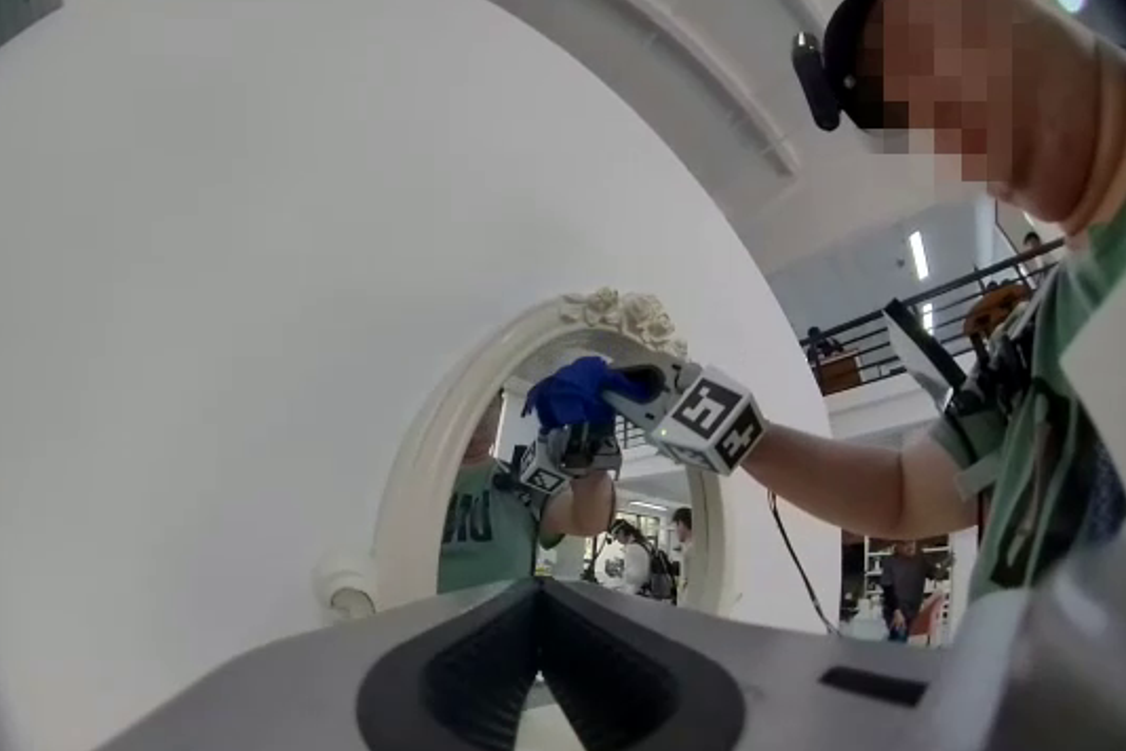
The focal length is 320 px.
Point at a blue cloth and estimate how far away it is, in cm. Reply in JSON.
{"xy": [566, 395], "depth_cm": 38.8}
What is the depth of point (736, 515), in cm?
53.6
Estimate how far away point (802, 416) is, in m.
1.019
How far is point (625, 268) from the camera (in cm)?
54.6
